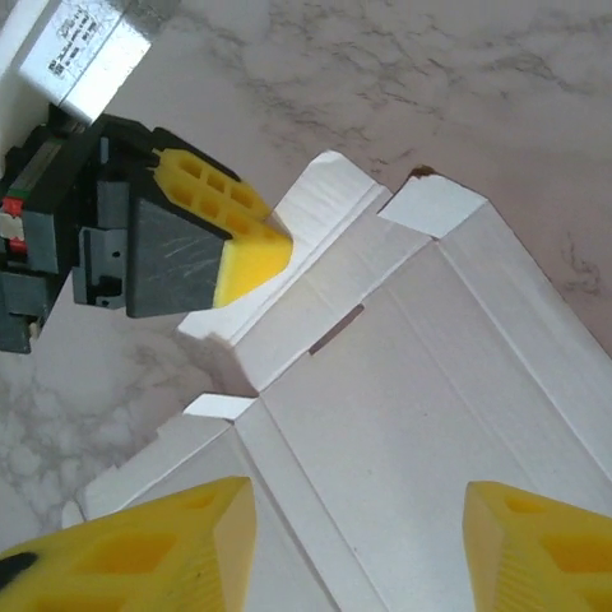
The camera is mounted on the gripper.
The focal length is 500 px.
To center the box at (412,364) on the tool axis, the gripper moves 2.2 cm right and 4.2 cm down.
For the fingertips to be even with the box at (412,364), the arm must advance 12.1 cm.
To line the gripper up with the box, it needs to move 2.2 cm right.
